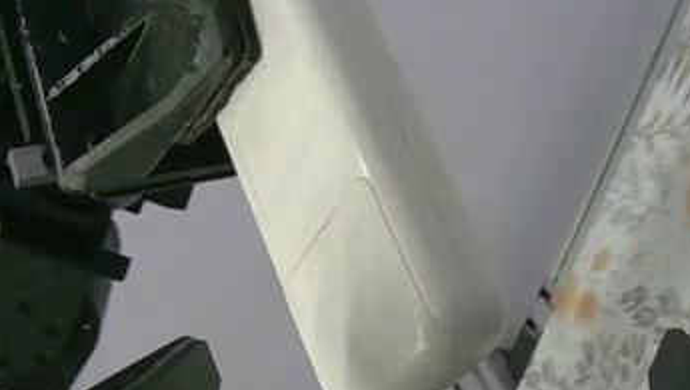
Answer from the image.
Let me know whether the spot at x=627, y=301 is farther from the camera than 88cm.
No
